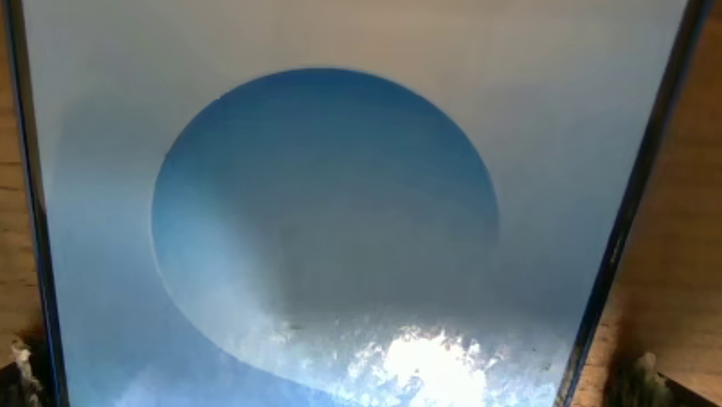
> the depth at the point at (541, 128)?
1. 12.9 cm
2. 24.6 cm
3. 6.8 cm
3. 6.8 cm
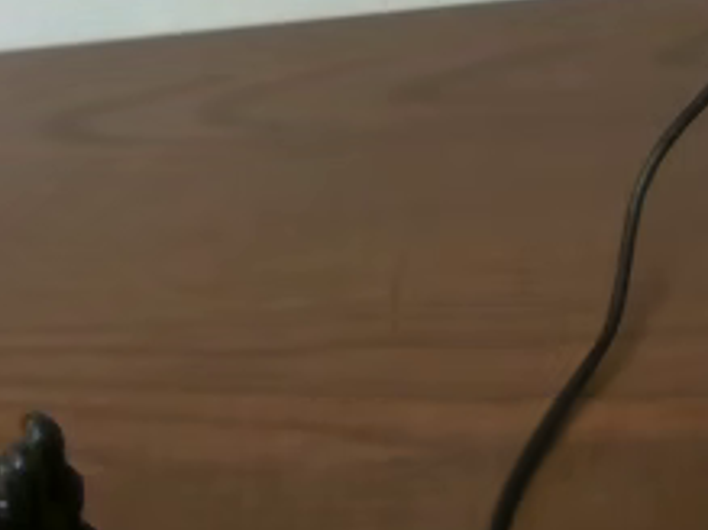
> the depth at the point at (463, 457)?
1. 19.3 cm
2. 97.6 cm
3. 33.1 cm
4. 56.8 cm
3. 33.1 cm
